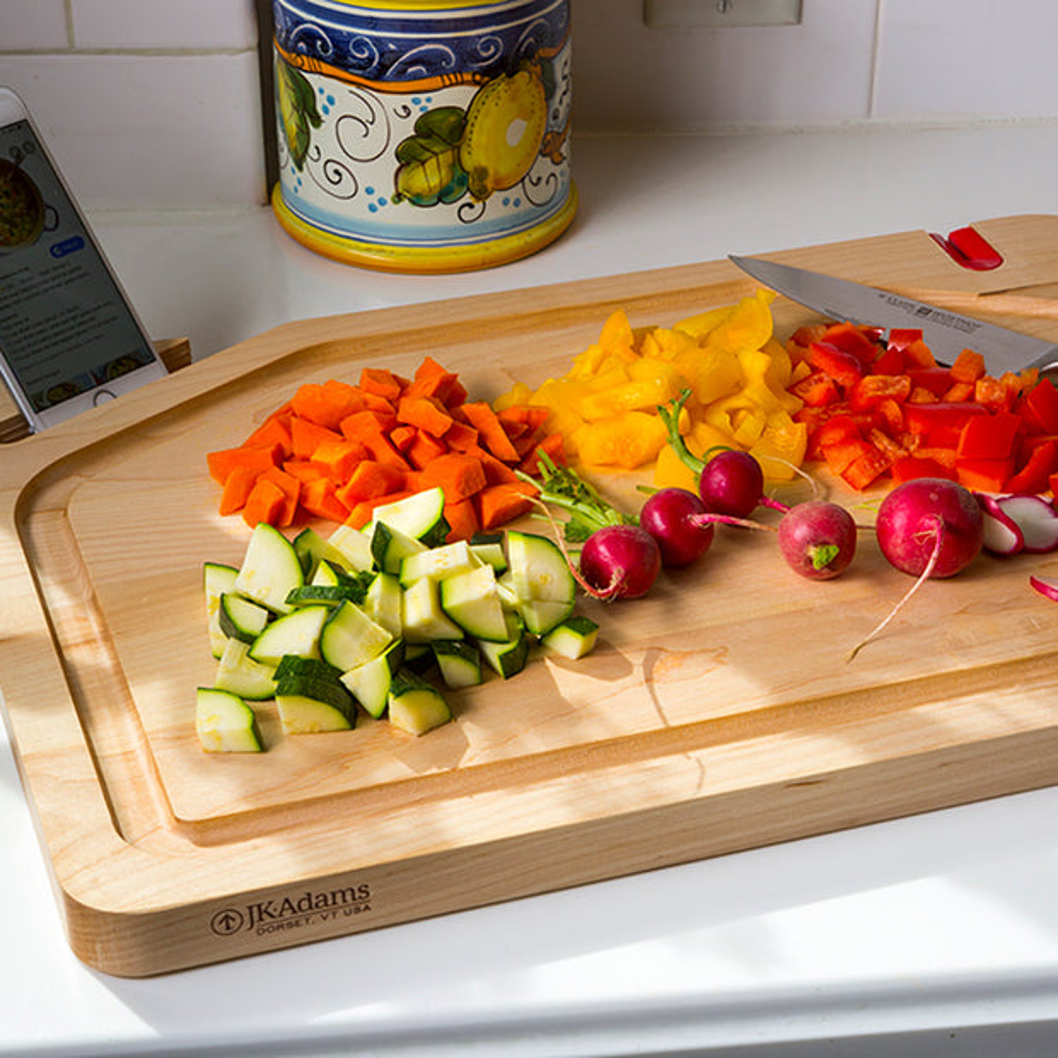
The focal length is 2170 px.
Find the depth of the radish root @ (906, 594).
A. 657 mm
B. 2723 mm
C. 1338 mm
A.
As seen in the photo, which lies farther from the camera: the yellow bell pepper piece @ (622, 441) or the surface at (447, 840)?
A. the surface at (447, 840)
B. the yellow bell pepper piece @ (622, 441)
B.
Range to the radish @ (927, 534)?
A. 1114 mm
B. 652 mm
B.
What's the depth to the diced zucchini @ (270, 569)?
A. 643 mm
B. 2856 mm
C. 6019 mm
D. 1355 mm
A.
Camera distance of the red bell pepper piece @ (941, 420)?
A. 376 mm
B. 712 mm
B.
How far away does the surface at (263, 881) sit from the point where this was shot?
A. 116 mm
B. 198 mm
C. 572 mm
D. 336 mm
C.
please estimate depth for the surface at (864, 777)
A. 1299 mm
B. 2796 mm
C. 281 mm
D. 604 mm
D.
